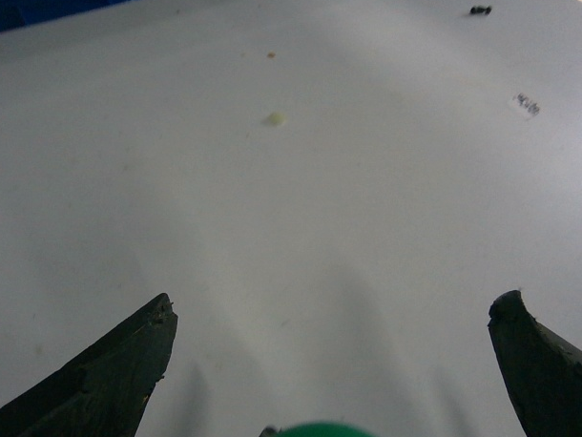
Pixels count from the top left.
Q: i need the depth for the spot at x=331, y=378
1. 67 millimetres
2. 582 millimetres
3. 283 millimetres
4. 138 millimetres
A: 4
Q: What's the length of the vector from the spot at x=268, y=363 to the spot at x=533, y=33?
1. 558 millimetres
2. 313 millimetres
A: 2
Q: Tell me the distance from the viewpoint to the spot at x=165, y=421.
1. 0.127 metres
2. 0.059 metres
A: 1
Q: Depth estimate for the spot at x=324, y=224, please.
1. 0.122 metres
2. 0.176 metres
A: 2
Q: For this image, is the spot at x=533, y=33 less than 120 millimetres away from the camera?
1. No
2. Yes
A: 1
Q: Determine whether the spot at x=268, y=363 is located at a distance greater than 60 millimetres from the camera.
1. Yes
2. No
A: 1
